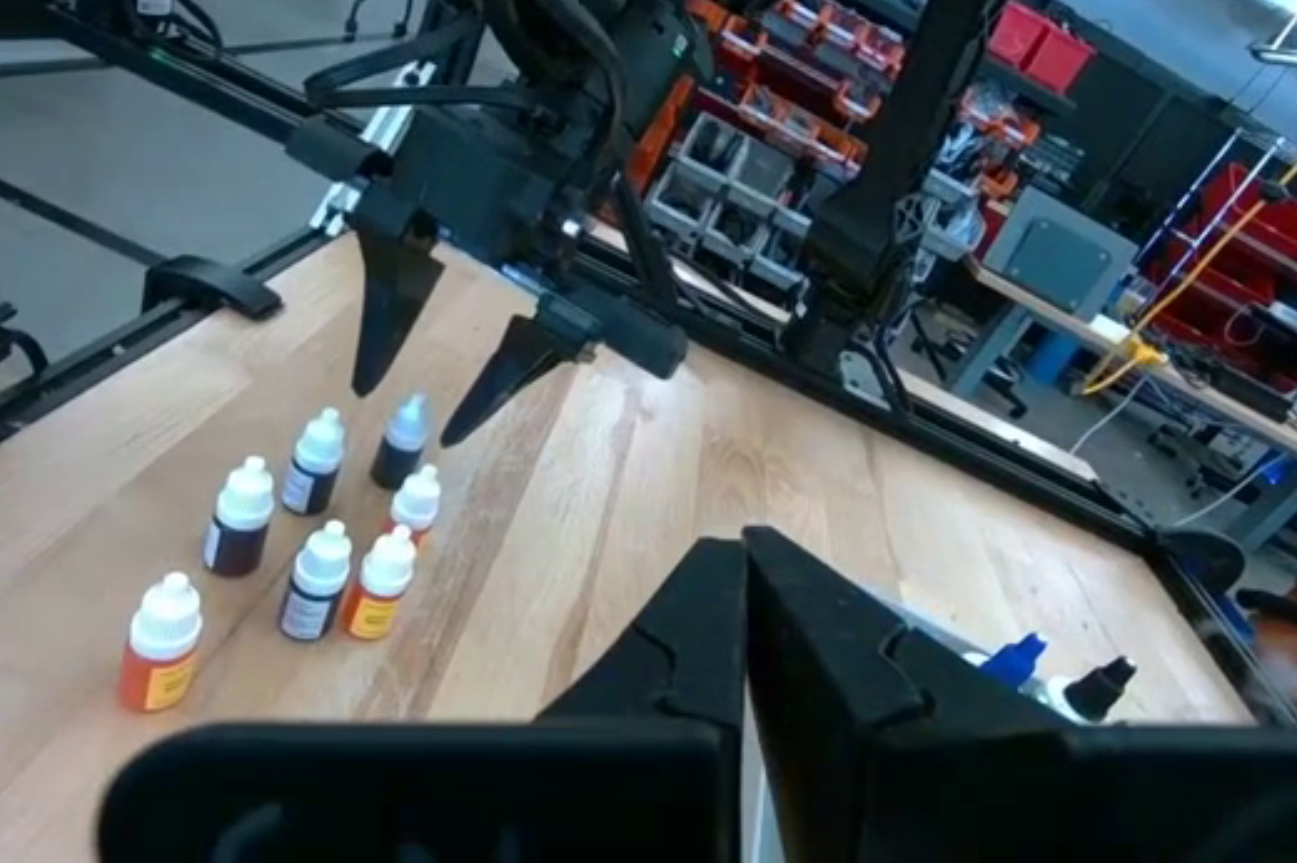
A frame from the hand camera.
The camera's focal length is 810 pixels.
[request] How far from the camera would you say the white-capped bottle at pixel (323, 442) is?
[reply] 31.8 cm
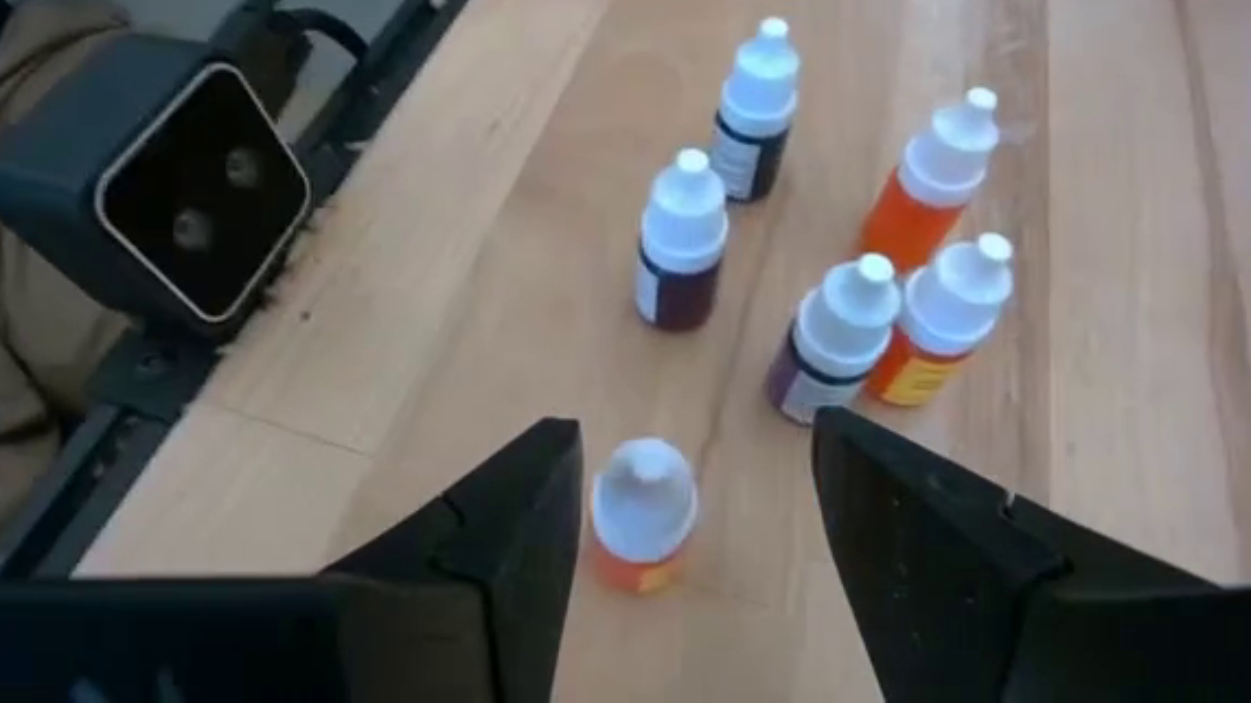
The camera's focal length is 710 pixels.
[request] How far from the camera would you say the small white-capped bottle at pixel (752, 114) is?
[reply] 16.5 cm
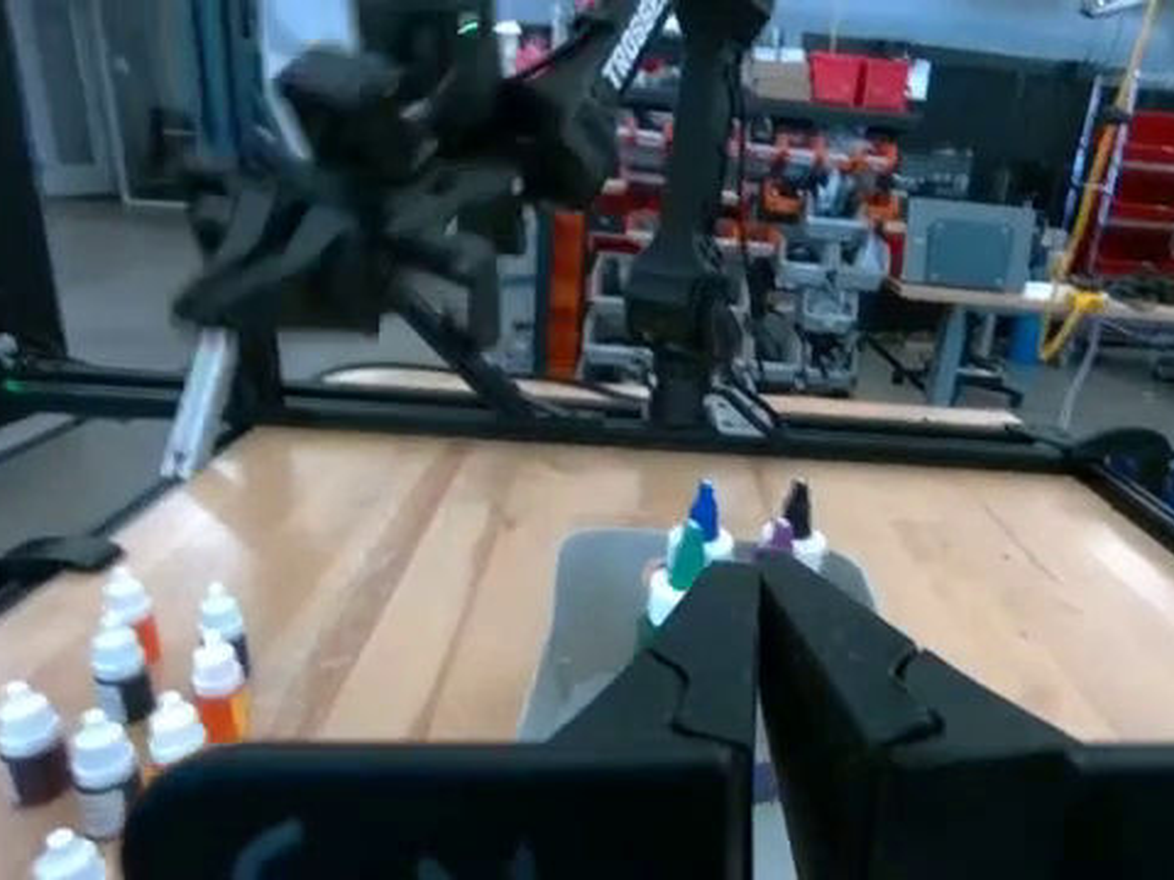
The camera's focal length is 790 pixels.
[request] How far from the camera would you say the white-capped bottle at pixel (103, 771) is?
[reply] 27.6 cm
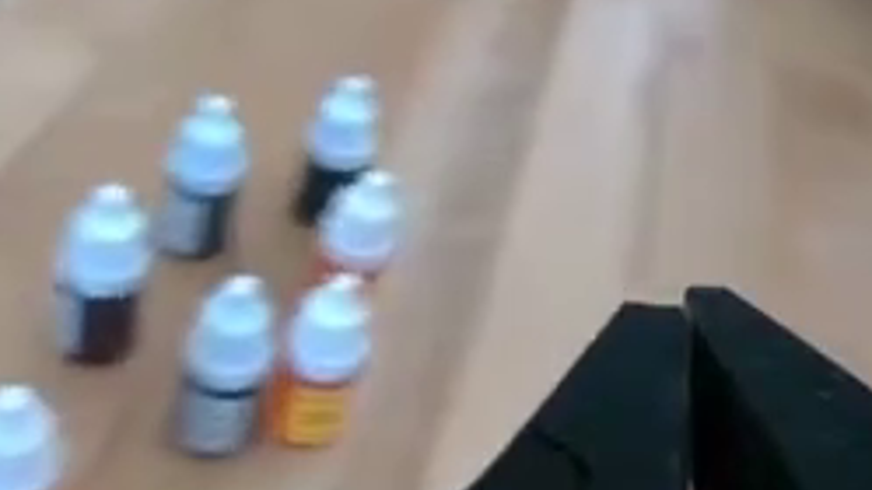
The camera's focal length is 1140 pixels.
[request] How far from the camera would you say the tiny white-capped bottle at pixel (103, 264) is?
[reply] 25.6 cm
